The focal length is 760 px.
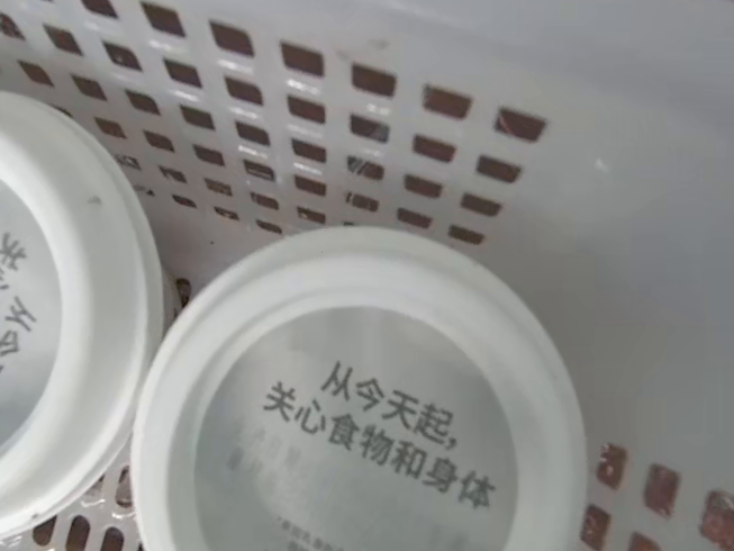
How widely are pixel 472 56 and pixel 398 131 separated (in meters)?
0.024

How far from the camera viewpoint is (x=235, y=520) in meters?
0.114

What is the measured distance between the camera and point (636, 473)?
0.118 meters

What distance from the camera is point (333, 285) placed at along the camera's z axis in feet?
0.382

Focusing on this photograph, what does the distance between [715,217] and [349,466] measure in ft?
0.195

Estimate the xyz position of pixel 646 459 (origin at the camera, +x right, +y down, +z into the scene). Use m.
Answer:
(0.041, 0.026, 0.117)

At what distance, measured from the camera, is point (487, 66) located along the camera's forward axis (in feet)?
0.325

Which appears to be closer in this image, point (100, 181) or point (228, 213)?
point (100, 181)

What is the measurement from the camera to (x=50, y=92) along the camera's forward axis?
143mm

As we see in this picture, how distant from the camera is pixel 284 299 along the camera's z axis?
116mm

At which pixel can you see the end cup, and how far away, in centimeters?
(358, 470), 11.6 centimeters

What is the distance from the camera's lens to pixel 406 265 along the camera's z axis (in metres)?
0.116

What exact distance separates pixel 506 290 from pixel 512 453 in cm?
2.3

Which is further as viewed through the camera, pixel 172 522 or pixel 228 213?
pixel 228 213

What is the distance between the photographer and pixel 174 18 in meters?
0.109

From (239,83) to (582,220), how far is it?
5.7cm

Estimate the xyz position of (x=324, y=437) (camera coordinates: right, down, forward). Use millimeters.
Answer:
(-7, 24, 117)

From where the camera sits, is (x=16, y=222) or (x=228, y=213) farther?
(x=228, y=213)
